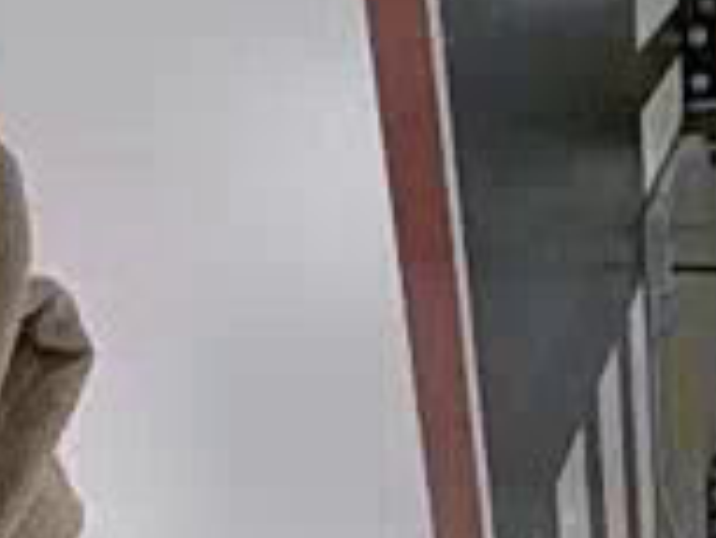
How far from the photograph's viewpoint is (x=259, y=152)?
48.3 centimetres

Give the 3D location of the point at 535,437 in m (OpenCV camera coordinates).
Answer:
(0.714, 0.699, 4.481)

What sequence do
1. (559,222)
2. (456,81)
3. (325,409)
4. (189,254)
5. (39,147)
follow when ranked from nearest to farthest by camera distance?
(39,147) < (189,254) < (325,409) < (456,81) < (559,222)

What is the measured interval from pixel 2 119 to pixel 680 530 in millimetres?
8357

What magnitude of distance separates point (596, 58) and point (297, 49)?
17.375ft

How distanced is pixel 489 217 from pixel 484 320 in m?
0.382

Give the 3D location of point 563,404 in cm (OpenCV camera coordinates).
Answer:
(91.0, 61.5, 492.5)

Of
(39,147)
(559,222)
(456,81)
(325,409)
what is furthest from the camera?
(559,222)

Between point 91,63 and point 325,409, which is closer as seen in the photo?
point 91,63

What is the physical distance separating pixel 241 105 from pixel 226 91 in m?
0.013

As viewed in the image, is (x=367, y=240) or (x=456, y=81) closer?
(x=367, y=240)

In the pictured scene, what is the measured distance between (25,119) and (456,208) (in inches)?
128.17

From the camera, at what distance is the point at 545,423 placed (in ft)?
15.213

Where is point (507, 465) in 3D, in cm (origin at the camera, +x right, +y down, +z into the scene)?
(55.1, 75.2, 411.1)

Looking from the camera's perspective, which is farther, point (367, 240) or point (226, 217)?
point (367, 240)

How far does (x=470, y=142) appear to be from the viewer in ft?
12.170

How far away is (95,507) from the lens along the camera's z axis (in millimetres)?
383

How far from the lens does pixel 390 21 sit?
311.3cm

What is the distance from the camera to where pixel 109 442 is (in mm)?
389

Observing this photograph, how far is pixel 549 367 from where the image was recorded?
4698mm

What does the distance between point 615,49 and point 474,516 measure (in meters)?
3.294

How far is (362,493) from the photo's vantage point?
0.599 metres

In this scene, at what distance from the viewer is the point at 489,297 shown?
153.85 inches
